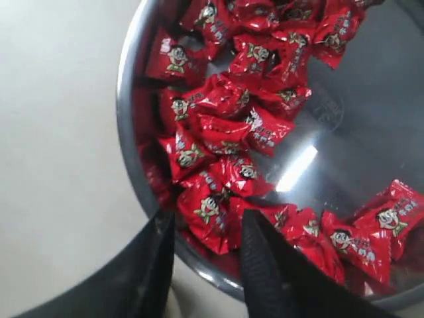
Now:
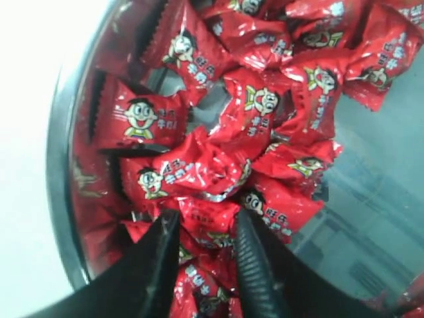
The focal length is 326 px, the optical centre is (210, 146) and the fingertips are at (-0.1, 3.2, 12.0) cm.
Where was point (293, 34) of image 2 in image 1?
[280, 11]
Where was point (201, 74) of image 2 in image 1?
[219, 33]
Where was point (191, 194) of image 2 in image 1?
[207, 113]
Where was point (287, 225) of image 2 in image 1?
[271, 138]
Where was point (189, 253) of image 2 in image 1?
[203, 152]
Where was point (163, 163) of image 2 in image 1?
[189, 95]
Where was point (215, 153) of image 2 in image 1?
[225, 82]
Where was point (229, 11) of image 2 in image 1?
out of view
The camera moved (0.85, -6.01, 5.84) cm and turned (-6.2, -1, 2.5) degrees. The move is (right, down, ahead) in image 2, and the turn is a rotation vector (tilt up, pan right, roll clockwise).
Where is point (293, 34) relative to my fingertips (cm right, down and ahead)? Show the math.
Same point in image 1: (280, 11)
Lens distortion: small
Corrected for the turn = (280, 11) rotated by (6.2, 1, -2.5) degrees = (283, -36)
Parallax in y = -36 - 34 = -70 px
Pixels from centre = -36 - 146 = -182 px
Depth = (focal length * move down - pixels from centre * move ahead) / parallax = (326 * (-6.01) - (-182) * 5.84) / (-70) = (-1959.26 - (-1062.88)) / (-70) = -896.38 / (-70) = 12.8 cm
Right of the camera = (x - centre x) * depth / focal length = (293 - 210) * 12.8 / 326 = 3.3 cm
Down from the camera = (y - centre y) * depth / focal length = (34 - 146) * 12.8 / 326 = -4.4 cm
Offset = (right, down, depth) - fingertips = (3.3, -4.4, 12.8) - (-0.1, 3.2, 12.0) = (3.4, -7.6, 0.8) cm
Would the fingertips close on that exact spot? no
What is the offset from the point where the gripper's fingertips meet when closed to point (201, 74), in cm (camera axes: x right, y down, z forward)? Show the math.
Same point in image 1: (219, 33)
Lens distortion: small
Corrected for the turn = (219, 33) rotated by (6.2, 1, -2.5) degrees = (219, -9)
Parallax in y = -9 - 74 = -83 px
Pixels from centre = -9 - 146 = -155 px
Depth = (focal length * move down - pixels from centre * move ahead) / parallax = (326 * (-6.01) - (-155) * 5.84) / (-83) = (-1959.26 - (-905.2)) / (-83) = -1054.06 / (-83) = 12.7 cm
Right of the camera = (x - centre x) * depth / focal length = (201 - 210) * 12.7 / 326 = -0.4 cm
Down from the camera = (y - centre y) * depth / focal length = (74 - 146) * 12.7 / 326 = -2.8 cm
Offset = (right, down, depth) - fingertips = (-0.4, -2.8, 12.7) - (-0.1, 3.2, 12.0) = (-0.3, -6.0, 0.7) cm
Would the fingertips close on that exact spot? no
